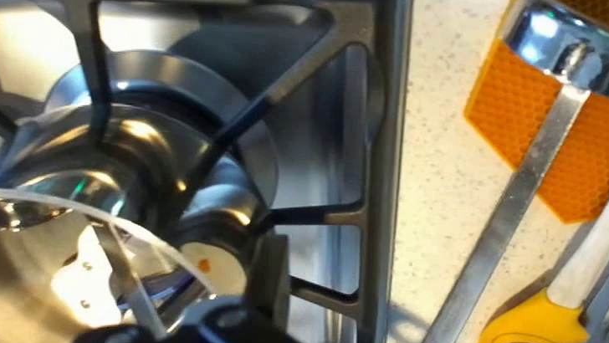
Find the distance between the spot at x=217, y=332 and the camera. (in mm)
roughly 111 mm
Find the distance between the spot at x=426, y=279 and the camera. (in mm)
roughly 408 mm
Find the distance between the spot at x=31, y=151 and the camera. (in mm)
roughly 277 mm
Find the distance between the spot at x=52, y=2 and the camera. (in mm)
roughly 317 mm
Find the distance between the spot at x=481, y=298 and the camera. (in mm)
roughly 408 mm
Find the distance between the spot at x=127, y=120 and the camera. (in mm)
roughly 324 mm
